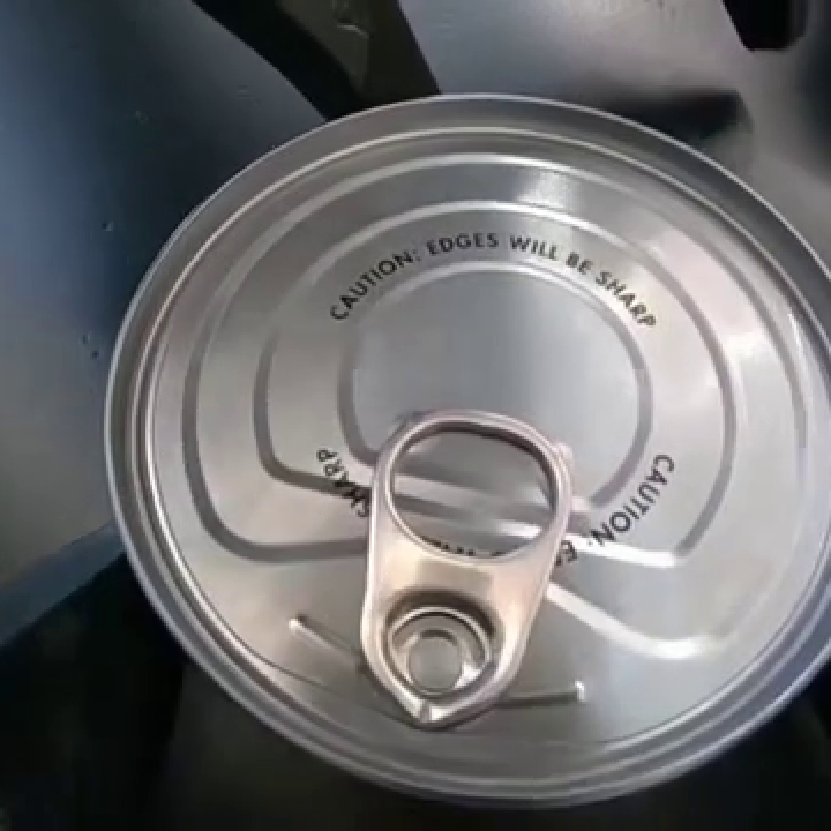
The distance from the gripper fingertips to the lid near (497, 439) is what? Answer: Approximately 2.7 centimeters.
